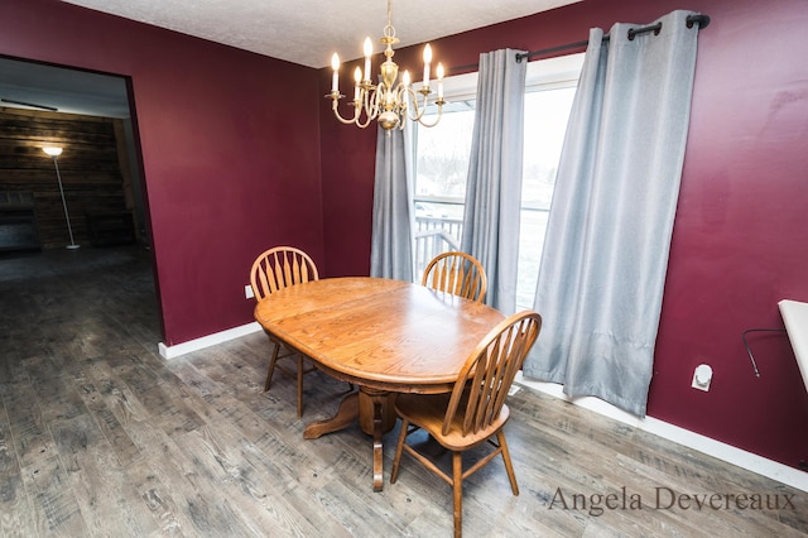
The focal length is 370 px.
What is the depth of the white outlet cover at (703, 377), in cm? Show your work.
Opposite edges: (705, 363), (699, 390)
Real span ≈ 14.2 cm
Span in pixels = √((705 − 699)² + (390 − 363)²) = 28 px
Depth = focal length × real span ÷ span in pixels = 370 × 14.2 ÷ 28 = 187.6 cm
